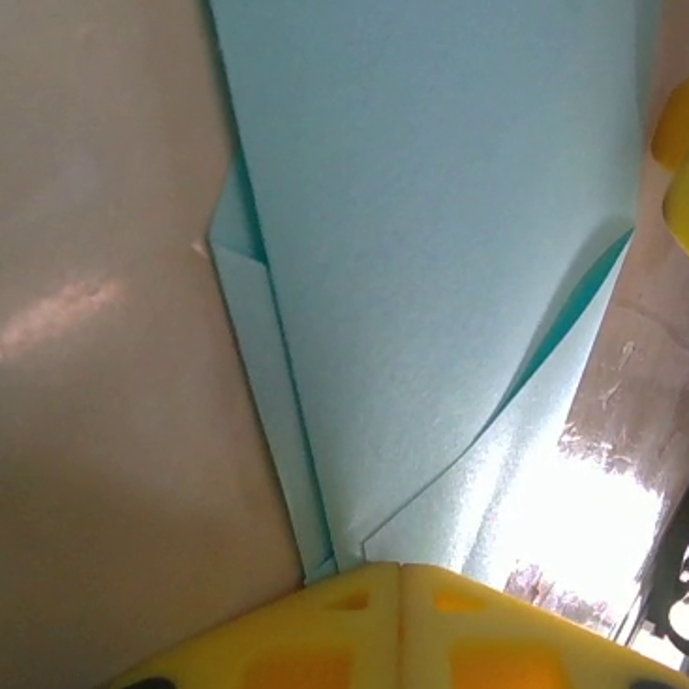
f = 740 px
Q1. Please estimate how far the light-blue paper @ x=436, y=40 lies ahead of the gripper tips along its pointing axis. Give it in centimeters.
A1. 1.1cm

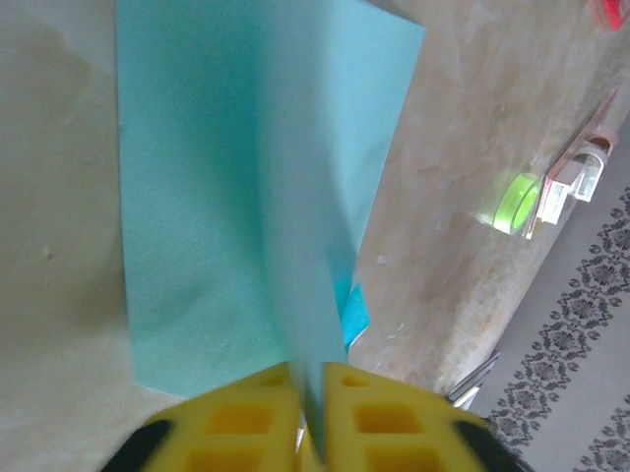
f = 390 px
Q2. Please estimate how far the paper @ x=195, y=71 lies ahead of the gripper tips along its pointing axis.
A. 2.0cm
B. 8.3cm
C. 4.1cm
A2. A. 2.0cm

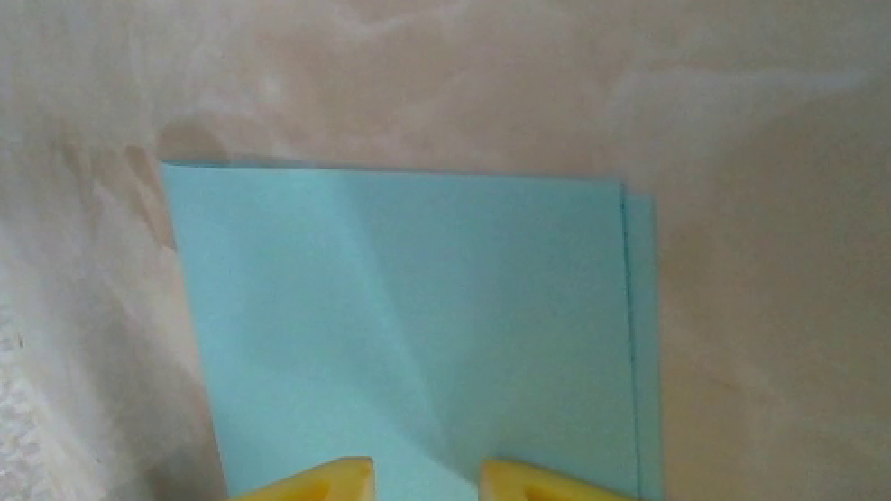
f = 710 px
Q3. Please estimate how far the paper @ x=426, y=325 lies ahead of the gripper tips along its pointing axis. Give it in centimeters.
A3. 1.0cm

